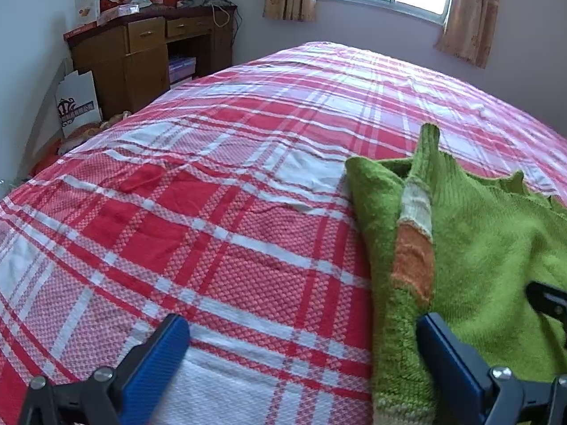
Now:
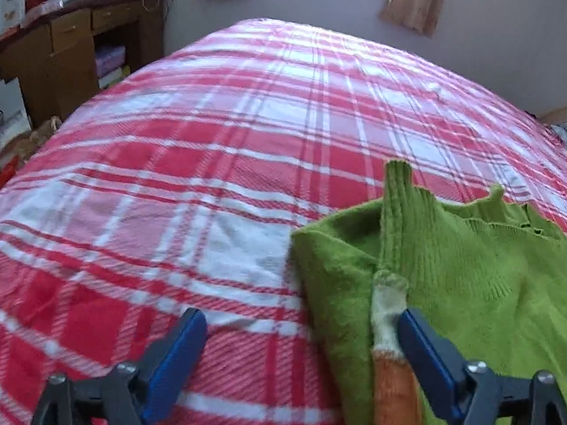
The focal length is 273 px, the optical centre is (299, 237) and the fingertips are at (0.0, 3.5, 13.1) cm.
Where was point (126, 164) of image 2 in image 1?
[221, 118]
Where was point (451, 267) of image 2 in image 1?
[468, 206]
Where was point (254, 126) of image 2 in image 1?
[321, 110]
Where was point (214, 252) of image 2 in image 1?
[287, 169]
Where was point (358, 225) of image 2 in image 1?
[395, 169]
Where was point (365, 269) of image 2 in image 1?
[397, 182]
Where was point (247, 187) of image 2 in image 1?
[314, 141]
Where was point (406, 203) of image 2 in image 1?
[434, 147]
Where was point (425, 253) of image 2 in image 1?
[445, 188]
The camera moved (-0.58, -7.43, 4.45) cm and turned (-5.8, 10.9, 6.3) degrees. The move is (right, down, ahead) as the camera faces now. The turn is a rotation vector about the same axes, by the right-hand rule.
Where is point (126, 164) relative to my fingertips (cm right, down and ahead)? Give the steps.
In image 1: (221, 118)
Lens distortion: large, but it mostly cancels out here
With the camera's turn undone = (221, 118) rotated by (5.8, -10.9, -6.3) degrees = (138, 85)
Disparity in y = 85 - 164 = -79 px
Pixels from centre = 85 - 237 = -152 px
Depth = (focal length × move down - pixels from centre × move ahead) / disparity = (273 × (-7.43) - (-152) × 4.45) / (-79) = (-2028.39 - (-676.4)) / (-79) = -1351.99 / (-79) = 17.1 cm
Right of the camera ≈ -13.1 cm
Down from the camera ≈ -5.5 cm
Offset = (right, down, depth) - fingertips = (-13.1, -5.5, 17.1) - (0.0, 3.5, 13.1) = (-13.1, -9.0, 4.0) cm
If I closed now, would that point be between the fingertips? no
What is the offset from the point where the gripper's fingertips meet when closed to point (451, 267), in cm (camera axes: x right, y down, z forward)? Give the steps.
In image 1: (468, 206)
Lens distortion: too large to triangulate
Depth by eye ≈ 15.0 cm
Right of the camera ≈ 9.5 cm
Down from the camera ≈ 1.9 cm
Offset = (right, down, depth) - fingertips = (9.5, 1.9, 15.0) - (0.0, 3.5, 13.1) = (9.5, -1.6, 1.9) cm
If I closed now, would that point be between the fingertips? no
